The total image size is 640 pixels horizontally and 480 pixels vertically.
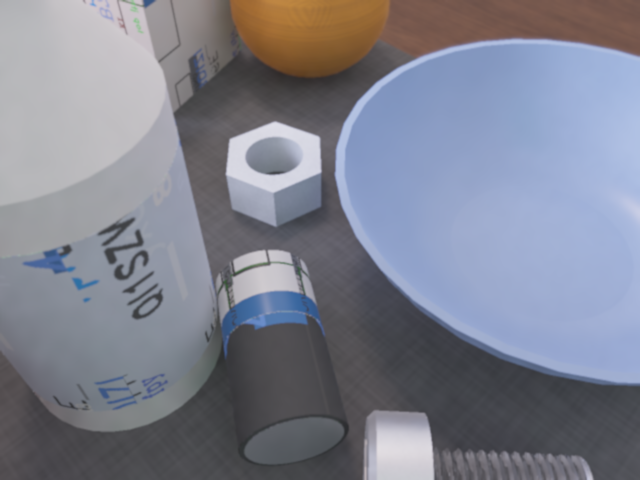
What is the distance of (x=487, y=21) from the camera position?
1.857 meters

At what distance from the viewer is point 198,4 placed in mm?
293

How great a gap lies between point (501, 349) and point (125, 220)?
102 mm

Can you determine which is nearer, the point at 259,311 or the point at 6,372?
the point at 259,311

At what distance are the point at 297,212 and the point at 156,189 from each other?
0.384 feet

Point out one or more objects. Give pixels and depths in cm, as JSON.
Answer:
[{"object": "battery", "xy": [277, 361], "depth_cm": 17.6}]

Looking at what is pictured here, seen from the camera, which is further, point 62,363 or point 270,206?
point 270,206

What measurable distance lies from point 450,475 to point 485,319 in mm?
70

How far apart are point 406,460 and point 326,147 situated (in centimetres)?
17.0

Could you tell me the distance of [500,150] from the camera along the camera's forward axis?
270 mm

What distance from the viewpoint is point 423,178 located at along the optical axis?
0.841 feet

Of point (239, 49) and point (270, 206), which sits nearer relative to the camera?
point (270, 206)

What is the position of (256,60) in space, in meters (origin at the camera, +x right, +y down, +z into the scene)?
(-0.035, -0.100, 0.337)

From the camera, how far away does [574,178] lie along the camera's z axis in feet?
0.871

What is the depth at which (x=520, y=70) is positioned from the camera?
26.6 centimetres

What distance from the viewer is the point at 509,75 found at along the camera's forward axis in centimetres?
26.6

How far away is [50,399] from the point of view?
185mm

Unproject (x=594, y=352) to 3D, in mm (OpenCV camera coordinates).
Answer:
(92, 38, 203)
